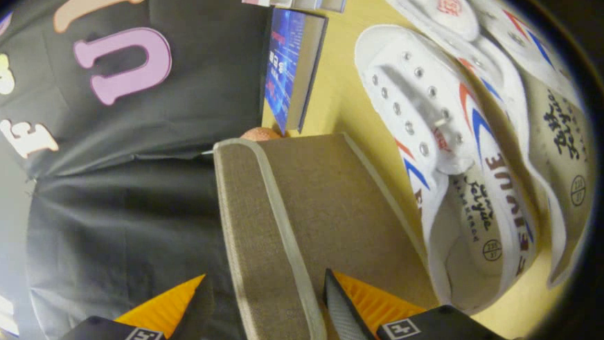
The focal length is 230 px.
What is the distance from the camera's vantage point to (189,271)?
60.4 centimetres

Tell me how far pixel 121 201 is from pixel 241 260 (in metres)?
0.86

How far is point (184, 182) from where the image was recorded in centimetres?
80.2

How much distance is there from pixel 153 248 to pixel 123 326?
751mm

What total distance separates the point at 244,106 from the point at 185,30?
1.369ft

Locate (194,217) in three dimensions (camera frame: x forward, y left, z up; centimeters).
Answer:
(72.4, 37.6, -18.8)

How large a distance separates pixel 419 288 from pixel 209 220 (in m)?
0.73

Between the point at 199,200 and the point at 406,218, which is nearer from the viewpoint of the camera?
the point at 406,218

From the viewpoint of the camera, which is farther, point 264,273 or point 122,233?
point 122,233

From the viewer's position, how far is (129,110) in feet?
2.19

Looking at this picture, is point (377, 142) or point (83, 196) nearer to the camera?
point (377, 142)

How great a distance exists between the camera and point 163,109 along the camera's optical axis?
723mm

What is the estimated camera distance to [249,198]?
0.18 meters

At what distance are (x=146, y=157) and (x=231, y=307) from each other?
78.6 cm

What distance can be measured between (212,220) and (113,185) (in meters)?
0.49

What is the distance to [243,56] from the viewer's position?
687 mm

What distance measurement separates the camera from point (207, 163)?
876mm

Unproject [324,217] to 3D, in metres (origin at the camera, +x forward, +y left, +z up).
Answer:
(0.177, -0.019, -0.042)

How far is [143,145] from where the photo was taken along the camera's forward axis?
0.79m

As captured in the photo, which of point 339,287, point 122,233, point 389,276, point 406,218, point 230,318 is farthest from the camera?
point 122,233

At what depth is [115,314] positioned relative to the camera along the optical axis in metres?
0.41

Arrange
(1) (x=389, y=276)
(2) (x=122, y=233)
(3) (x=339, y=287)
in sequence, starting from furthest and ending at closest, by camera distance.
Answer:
(2) (x=122, y=233) → (1) (x=389, y=276) → (3) (x=339, y=287)

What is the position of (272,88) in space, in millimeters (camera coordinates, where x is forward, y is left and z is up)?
(474, 59, 208)
